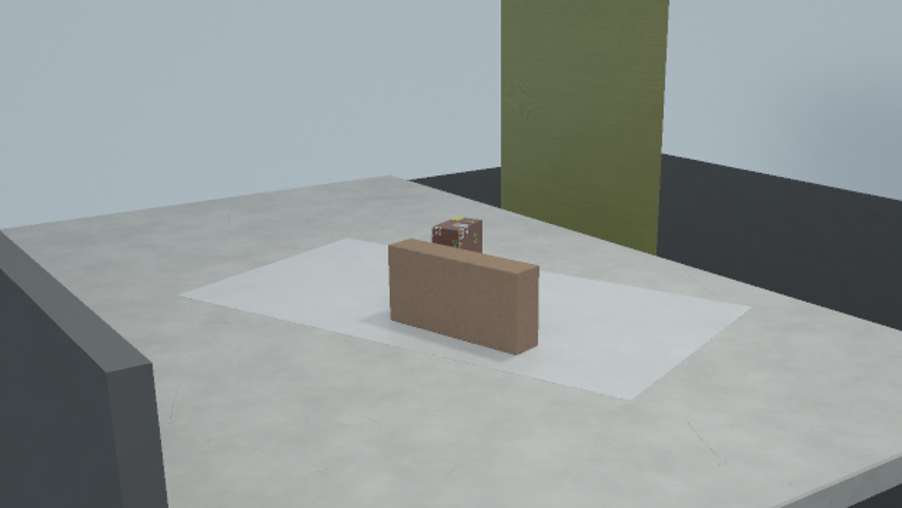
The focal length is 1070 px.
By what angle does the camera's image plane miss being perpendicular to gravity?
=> 75 degrees
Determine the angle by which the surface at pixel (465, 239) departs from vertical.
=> 0 degrees
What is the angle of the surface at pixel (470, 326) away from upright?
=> 0 degrees
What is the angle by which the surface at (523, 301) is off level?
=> 90 degrees
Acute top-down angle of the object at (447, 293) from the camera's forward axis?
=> 49 degrees
